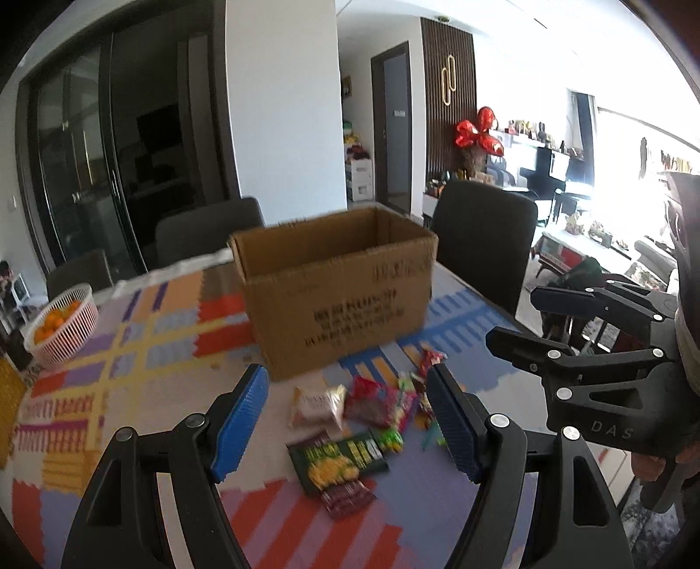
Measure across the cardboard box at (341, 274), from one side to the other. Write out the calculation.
Physical size ≈ 20.2 cm
Edge pixels: (327, 215), (360, 350)
Apparent size = √((360 - 327)² + (350 - 215)²) = 139 px
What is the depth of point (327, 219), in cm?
39.1
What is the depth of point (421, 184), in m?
2.541
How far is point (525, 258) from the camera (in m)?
0.649
